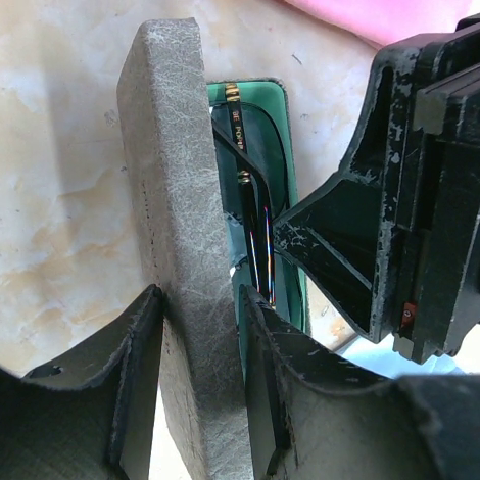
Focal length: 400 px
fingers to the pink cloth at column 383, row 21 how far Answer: approx 17.4 cm
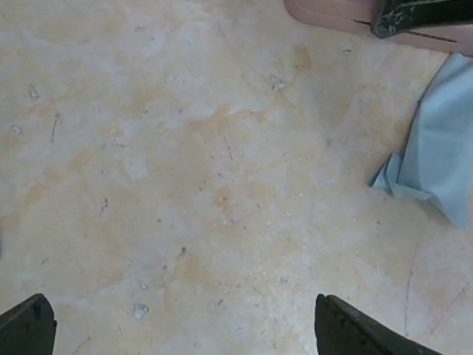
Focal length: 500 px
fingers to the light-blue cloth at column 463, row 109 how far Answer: approx 28.9 cm
